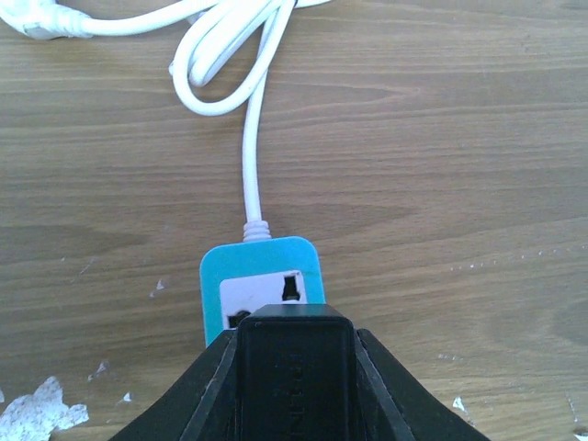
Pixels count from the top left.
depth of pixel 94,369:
16.1 cm.
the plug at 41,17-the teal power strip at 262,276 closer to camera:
The teal power strip.
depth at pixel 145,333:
16.6 cm.
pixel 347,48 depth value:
21.3 cm.
